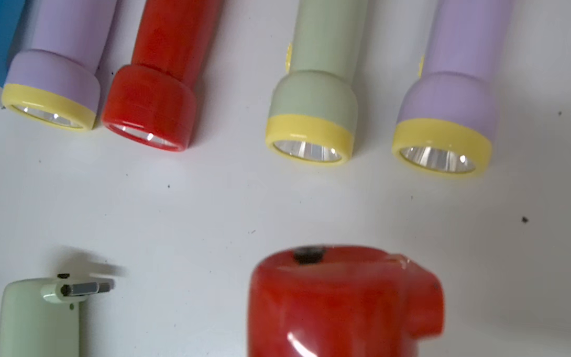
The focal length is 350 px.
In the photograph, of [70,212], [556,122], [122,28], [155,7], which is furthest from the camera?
[122,28]

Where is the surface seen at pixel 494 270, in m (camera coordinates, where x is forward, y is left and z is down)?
(0.165, -0.108, 0.044)

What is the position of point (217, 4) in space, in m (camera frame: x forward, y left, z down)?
(0.246, 0.041, -0.103)

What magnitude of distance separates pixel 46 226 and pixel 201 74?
0.143 m

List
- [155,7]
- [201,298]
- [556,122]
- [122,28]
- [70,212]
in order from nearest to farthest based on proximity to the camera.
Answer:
[556,122] → [201,298] → [155,7] → [70,212] → [122,28]

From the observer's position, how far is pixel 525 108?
177 mm

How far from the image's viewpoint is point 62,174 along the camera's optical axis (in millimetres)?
268

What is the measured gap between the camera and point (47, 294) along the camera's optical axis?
0.224 m

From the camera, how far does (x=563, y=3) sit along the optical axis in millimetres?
182

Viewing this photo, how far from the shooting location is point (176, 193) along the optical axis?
0.235 meters

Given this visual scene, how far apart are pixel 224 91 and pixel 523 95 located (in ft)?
0.579

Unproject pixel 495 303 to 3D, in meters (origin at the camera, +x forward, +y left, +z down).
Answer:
(0.162, -0.107, 0.059)

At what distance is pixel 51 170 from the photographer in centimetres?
27.2

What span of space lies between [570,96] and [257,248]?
187 mm

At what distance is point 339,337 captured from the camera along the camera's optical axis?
5.8cm

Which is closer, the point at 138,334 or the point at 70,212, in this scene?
the point at 138,334

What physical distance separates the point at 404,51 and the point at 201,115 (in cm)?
13.1

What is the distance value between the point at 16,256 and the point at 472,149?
298 mm

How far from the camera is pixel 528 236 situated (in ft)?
0.535

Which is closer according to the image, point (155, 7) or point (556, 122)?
point (556, 122)

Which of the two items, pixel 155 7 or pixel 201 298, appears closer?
pixel 201 298

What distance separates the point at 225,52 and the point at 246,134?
0.057m

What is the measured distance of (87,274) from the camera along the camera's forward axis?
9.60 inches
